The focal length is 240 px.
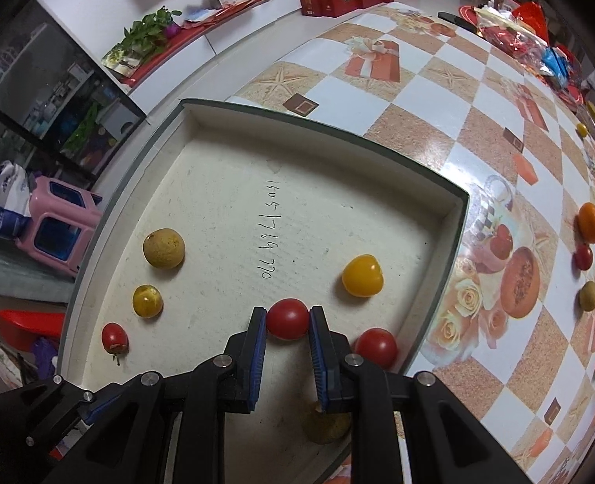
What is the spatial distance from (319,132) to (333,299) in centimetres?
9.5

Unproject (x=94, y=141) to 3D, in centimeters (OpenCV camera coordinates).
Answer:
(-107.3, -56.2, 86.2)

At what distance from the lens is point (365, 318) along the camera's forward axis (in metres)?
0.124

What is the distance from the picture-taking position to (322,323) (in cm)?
10.2

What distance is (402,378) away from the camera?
0.230 feet

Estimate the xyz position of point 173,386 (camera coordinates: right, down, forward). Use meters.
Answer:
(-0.041, 0.048, 0.062)

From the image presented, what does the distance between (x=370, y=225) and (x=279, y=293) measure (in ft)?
0.215

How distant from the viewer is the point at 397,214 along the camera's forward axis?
0.137 m

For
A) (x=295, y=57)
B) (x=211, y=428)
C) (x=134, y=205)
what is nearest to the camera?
(x=211, y=428)

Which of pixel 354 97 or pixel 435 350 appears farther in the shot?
pixel 354 97

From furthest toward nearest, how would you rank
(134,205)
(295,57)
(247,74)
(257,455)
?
(247,74) > (295,57) > (134,205) > (257,455)

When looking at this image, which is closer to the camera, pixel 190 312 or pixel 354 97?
pixel 190 312

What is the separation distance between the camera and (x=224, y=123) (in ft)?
0.529

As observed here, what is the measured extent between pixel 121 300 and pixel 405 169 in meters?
0.216

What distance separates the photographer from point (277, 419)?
0.371 ft

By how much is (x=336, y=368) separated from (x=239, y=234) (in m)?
0.100

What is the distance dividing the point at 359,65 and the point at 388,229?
0.173m

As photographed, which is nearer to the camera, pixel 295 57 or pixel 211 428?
pixel 211 428

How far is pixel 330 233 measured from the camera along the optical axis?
139 mm

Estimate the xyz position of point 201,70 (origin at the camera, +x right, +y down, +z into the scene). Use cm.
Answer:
(-55.4, -103.5, 109.6)

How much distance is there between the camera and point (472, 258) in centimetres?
12.5

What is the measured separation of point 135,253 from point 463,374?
0.807 feet

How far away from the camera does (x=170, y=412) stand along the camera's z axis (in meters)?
0.056
